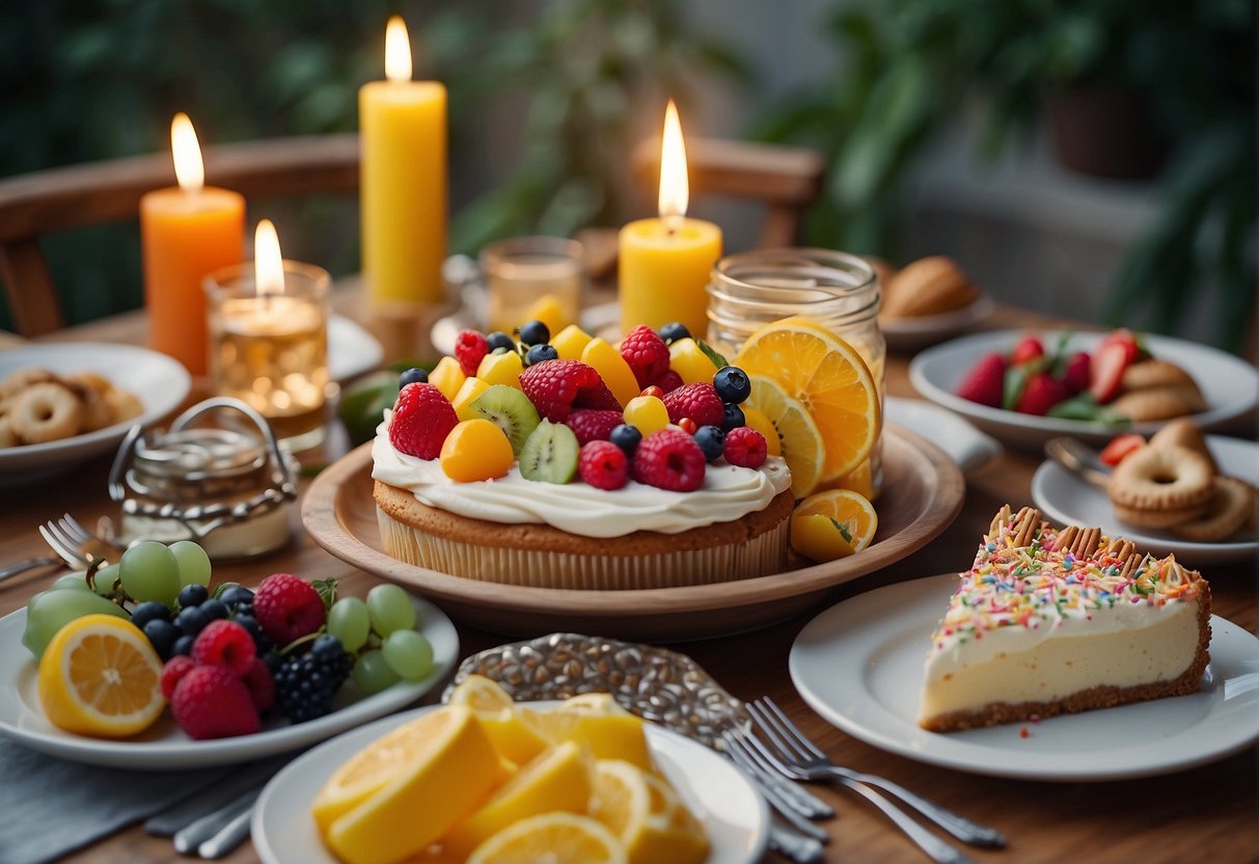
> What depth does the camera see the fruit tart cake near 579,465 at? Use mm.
It's 891 mm away.
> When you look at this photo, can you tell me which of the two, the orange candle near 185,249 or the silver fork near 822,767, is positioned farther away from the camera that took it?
That's the orange candle.
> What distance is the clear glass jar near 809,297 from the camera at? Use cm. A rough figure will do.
That's 100 cm.
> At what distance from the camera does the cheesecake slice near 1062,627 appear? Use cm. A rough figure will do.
It's 85 cm away.
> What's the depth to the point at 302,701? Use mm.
I'd say 814 mm.
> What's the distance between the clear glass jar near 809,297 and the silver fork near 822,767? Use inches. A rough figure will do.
About 11 in apart.
